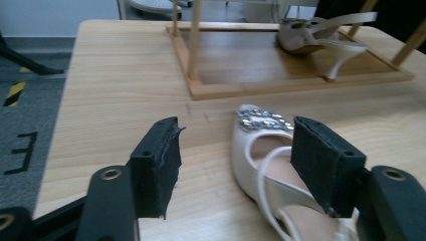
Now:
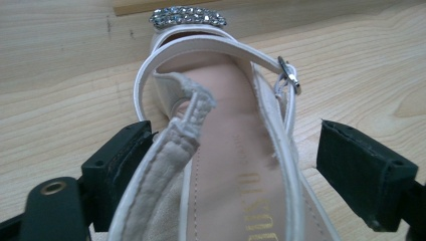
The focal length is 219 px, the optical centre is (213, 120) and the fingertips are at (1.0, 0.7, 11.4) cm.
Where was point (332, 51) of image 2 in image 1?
[359, 147]
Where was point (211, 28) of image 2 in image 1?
[284, 133]
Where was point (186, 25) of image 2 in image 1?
[268, 130]
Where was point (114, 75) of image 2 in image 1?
[199, 154]
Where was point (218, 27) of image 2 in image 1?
[287, 131]
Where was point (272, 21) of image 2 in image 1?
[310, 116]
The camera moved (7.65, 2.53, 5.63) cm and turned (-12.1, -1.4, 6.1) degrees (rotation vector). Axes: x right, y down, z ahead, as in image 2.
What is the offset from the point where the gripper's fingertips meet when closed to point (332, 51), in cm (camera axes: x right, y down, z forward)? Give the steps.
Match in image 1: (359, 147)
Lens distortion: small
Corrected for the turn = (359, 147) rotated by (12.1, 1.4, -6.1) degrees = (367, 84)
Disparity in x = 367 - 332 = 35 px
Pixels from centre = 367 - 213 = 154 px
Depth = (focal length × move right - pixels from centre × move ahead) / disparity = (219 × 7.65 - 154 × 5.63) / 35 = (1675.35 - 867.02) / 35 = 808.33 / 35 = 23.1 cm
Right of the camera = (x - centre x) × depth / focal length = (332 - 213) × 23.1 / 219 = 12.6 cm
Down from the camera = (y - centre y) × depth / focal length = (51 - 120) × 23.1 / 219 = -7.3 cm
From the fingertips = (right, down, depth) - fingertips = (12.6, -7.3, 23.1) - (1.0, 0.7, 11.4) = (11.6, -8.0, 11.7) cm
If I closed now, would that point be between the fingertips? no
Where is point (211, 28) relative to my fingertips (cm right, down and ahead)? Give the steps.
Match in image 1: (284, 133)
Lens distortion: small
Corrected for the turn = (284, 133) rotated by (12.1, 1.4, -6.1) degrees = (289, 78)
Disparity in x = 289 - 211 = 78 px
Pixels from centre = 289 - 213 = 76 px
Depth = (focal length × move right - pixels from centre × move ahead) / disparity = (219 × 7.65 - 76 × 5.63) / 78 = (1675.35 - 427.88) / 78 = 1247.47 / 78 = 16.0 cm
Right of the camera = (x - centre x) × depth / focal length = (211 - 213) × 16.0 / 219 = -0.1 cm
Down from the camera = (y - centre y) × depth / focal length = (28 - 120) × 16.0 / 219 = -6.7 cm
From the fingertips = (right, down, depth) - fingertips = (-0.1, -6.7, 16.0) - (1.0, 0.7, 11.4) = (-1.1, -7.4, 4.6) cm
If I closed now, would that point be between the fingertips? no
